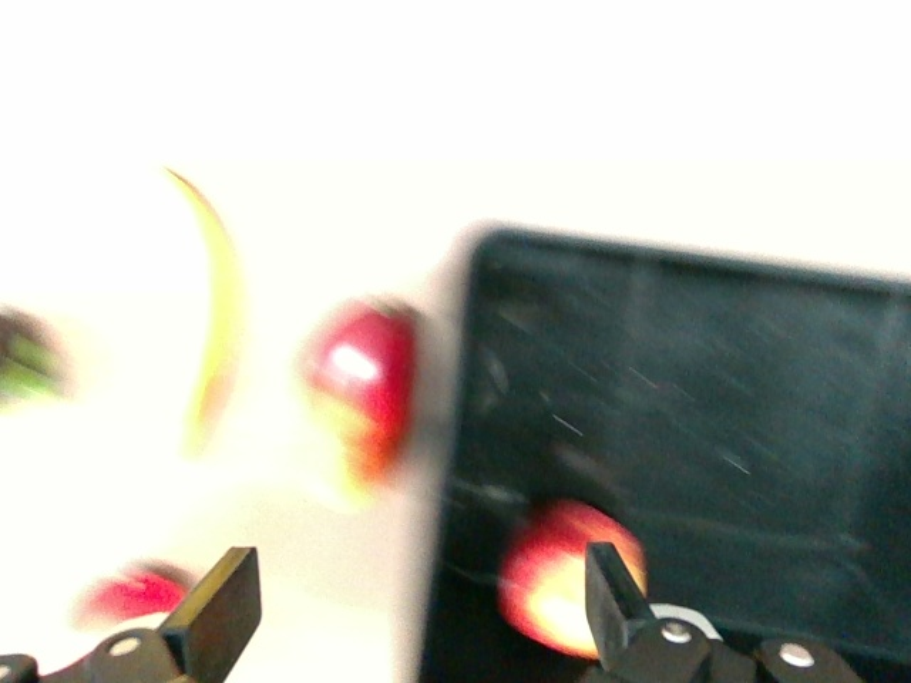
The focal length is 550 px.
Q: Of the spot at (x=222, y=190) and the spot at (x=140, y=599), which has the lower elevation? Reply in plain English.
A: The spot at (x=222, y=190) is lower.
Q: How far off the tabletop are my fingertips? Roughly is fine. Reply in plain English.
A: I'd estimate 16 centimeters.
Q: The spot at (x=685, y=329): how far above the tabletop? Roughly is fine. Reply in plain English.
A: It's 0 centimeters up.
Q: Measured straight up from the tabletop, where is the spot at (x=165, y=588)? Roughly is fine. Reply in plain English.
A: Its height is 2 centimeters.
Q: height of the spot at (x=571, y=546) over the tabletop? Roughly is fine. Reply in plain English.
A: It's 4 centimeters up.
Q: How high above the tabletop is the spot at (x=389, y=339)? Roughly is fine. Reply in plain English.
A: Its height is 4 centimeters.
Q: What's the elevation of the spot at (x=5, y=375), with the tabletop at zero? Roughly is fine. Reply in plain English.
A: It's 4 centimeters up.
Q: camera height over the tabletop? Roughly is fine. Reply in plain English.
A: It's 30 centimeters up.
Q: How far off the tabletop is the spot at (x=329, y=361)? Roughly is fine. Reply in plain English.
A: It's 5 centimeters up.
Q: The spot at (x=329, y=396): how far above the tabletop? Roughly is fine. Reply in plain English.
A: It's 5 centimeters up.
